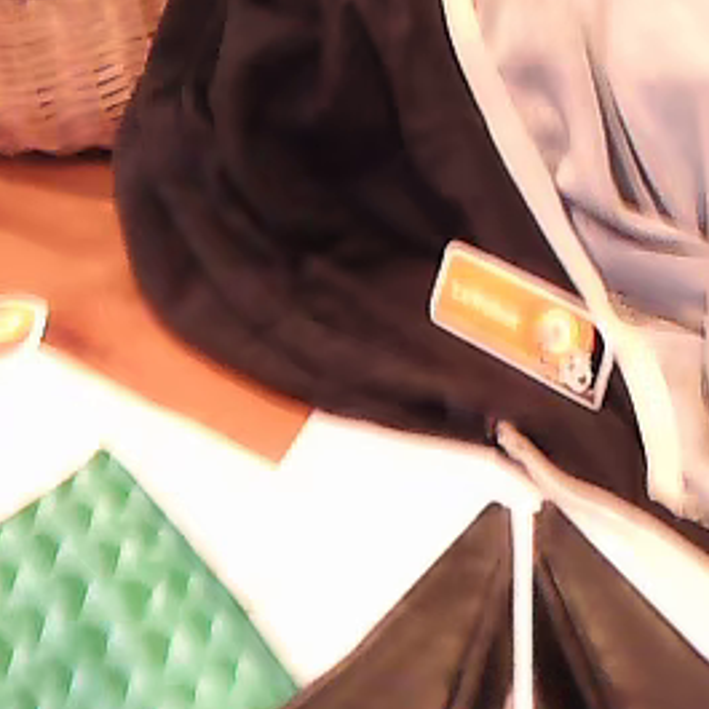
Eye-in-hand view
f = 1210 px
What would you say the width of the orange tag at (504, 311) is in m? Digits only.
=> 0.038
the green pouch at (70, 651) or the orange tag at (504, 311) nearer to camera
=> green pouch
